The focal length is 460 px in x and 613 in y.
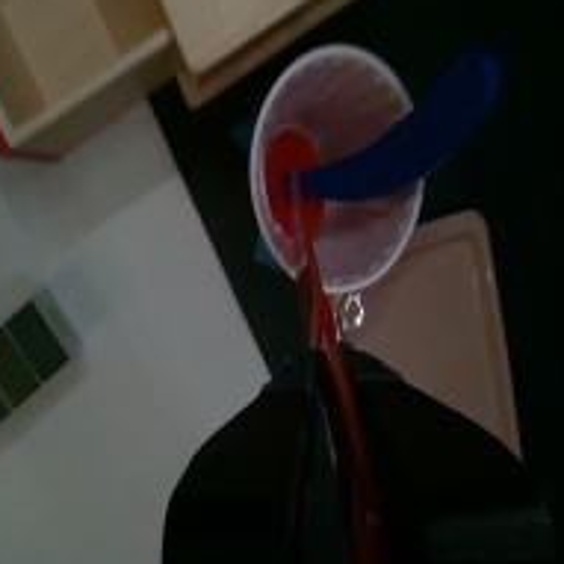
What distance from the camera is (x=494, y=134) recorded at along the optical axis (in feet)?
1.394

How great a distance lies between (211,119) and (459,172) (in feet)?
0.736

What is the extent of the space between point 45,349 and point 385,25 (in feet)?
1.094

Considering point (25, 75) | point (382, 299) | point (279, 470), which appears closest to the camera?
point (279, 470)

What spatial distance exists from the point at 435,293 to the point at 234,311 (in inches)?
7.21

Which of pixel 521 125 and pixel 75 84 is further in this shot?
pixel 521 125

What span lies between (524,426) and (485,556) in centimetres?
44.2

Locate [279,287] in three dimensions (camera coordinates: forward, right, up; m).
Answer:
(0.395, -0.002, -0.004)

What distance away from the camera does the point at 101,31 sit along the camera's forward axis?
356 millimetres

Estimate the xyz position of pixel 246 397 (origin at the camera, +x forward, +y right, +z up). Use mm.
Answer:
(395, -30, -74)

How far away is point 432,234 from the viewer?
1.346 feet

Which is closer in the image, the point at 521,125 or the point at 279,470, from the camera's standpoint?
the point at 279,470

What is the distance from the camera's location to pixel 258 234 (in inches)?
15.30

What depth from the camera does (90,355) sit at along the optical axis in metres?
0.370

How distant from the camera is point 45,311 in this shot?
1.186 feet

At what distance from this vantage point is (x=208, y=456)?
8.5cm

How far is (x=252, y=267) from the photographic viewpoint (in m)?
0.390

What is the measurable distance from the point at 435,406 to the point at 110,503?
0.351m

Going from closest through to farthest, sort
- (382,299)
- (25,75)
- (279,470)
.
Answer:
(279,470) < (25,75) < (382,299)

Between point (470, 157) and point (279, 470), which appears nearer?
point (279, 470)

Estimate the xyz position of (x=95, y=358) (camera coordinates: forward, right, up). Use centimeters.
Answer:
(37.1, -14.8, -4.6)

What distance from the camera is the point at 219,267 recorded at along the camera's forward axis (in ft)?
1.261

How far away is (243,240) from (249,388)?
3.71 inches
